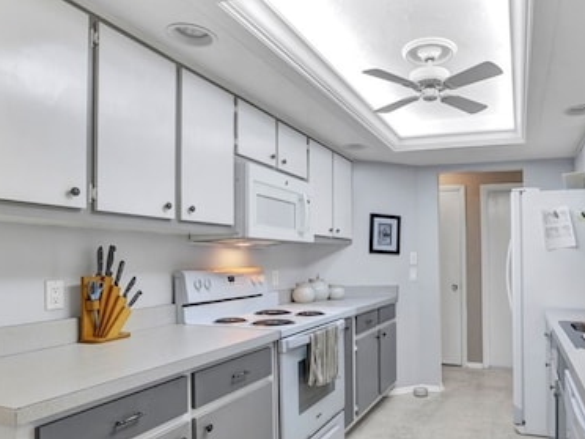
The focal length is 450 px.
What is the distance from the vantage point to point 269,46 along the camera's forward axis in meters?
2.05

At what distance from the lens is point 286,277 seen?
142 inches

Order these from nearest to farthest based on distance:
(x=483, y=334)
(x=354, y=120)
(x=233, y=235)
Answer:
1. (x=233, y=235)
2. (x=354, y=120)
3. (x=483, y=334)

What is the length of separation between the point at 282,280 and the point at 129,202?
1.81 m

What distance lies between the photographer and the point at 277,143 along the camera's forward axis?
9.56 ft

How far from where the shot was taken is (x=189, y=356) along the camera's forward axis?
5.31ft

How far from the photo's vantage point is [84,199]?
1.75 meters

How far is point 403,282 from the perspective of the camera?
161 inches

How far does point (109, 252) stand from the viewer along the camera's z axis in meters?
2.09

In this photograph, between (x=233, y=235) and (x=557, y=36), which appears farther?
(x=233, y=235)

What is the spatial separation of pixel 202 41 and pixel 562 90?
69.9 inches

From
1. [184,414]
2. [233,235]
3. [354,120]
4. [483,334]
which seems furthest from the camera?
[483,334]

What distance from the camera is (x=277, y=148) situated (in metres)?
2.91

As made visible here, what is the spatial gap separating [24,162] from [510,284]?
278 centimetres

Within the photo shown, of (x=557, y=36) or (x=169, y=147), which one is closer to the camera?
(x=557, y=36)

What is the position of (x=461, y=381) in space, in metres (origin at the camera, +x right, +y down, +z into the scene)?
(1.68, 1.61, 4.14)

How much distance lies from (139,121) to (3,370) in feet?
3.31

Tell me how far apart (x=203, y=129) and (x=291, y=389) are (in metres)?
1.33

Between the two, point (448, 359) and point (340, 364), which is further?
point (448, 359)

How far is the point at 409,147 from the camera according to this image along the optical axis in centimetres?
361

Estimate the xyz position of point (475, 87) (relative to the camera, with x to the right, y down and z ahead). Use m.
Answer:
(1.15, -0.82, 2.72)

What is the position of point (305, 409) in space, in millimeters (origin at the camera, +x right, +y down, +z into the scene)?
(79, 1007, 2318)

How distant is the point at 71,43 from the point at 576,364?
201cm
